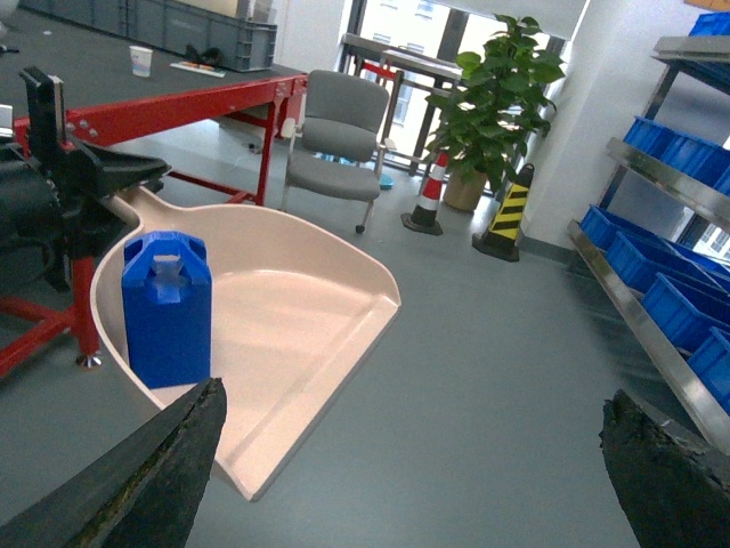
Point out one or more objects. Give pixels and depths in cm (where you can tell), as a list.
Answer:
- traffic cone [429, 193]
- yellow-black post [509, 211]
- potted plant [491, 93]
- grey chair [337, 138]
- steel shelf [647, 322]: 198.5 cm

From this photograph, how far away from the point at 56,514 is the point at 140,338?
0.216m

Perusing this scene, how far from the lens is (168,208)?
34.7 centimetres

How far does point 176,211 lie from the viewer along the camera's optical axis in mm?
350

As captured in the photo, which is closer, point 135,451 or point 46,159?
point 135,451

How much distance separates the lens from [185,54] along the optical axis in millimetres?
2223

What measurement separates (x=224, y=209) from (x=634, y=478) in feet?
1.130

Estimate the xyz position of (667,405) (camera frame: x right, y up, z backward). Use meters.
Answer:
(1.391, -0.570, -2.126)

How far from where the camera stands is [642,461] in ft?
0.280

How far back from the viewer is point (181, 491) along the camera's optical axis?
3.20 inches

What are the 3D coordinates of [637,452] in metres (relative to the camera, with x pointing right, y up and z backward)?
(0.051, -0.032, -0.087)

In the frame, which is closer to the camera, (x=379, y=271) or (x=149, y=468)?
(x=149, y=468)

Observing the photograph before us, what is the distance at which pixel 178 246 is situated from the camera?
0.869 ft

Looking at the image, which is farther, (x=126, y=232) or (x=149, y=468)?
(x=126, y=232)

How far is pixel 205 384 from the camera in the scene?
92mm

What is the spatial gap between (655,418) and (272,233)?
34.7 centimetres

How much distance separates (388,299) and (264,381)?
142 mm

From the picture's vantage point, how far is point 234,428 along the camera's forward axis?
0.889ft
